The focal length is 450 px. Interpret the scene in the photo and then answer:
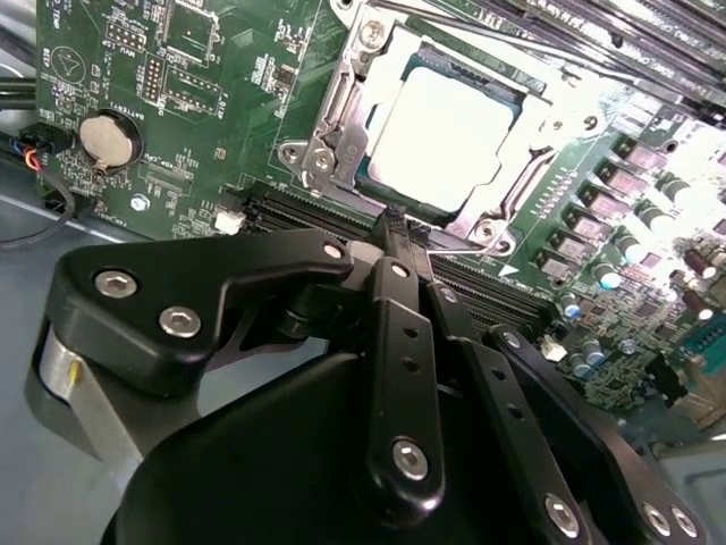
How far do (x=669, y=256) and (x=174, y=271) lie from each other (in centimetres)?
19.2

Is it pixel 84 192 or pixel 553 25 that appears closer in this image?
pixel 553 25

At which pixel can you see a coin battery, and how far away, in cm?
(109,136), 16.8 cm

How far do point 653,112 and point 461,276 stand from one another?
9.1 cm

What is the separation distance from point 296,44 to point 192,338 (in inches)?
4.72

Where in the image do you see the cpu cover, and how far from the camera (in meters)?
(342,126), 0.160 meters

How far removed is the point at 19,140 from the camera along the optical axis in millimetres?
160

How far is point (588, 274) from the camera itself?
0.192 meters

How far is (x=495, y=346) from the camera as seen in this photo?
11.4 cm

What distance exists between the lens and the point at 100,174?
0.575ft

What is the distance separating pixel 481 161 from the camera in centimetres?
16.2

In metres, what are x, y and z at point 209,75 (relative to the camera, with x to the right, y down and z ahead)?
(-0.054, -0.069, 0.159)

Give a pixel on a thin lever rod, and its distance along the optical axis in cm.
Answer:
[511, 39], 14.4 cm

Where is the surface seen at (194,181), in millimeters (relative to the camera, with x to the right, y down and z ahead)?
(-68, -36, 182)

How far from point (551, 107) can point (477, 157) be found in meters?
0.029

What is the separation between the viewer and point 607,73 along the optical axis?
0.148 m

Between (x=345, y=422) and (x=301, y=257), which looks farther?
(x=301, y=257)

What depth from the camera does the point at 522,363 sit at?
0.109 m

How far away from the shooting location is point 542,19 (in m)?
0.140

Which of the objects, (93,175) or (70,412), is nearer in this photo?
(70,412)
